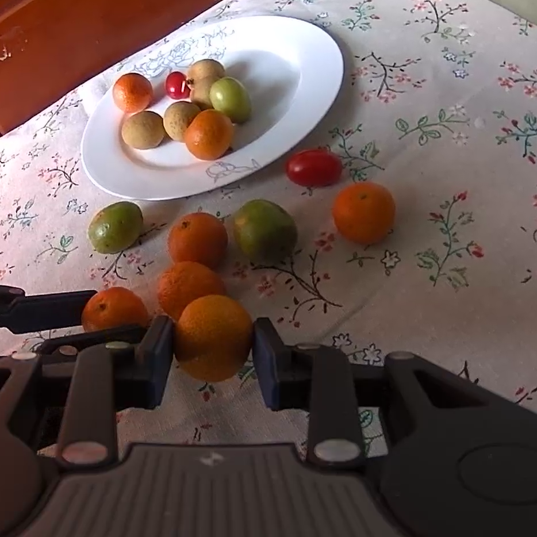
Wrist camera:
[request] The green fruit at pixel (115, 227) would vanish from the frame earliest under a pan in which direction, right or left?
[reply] Right
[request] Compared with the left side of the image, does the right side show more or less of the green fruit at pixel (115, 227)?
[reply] Less
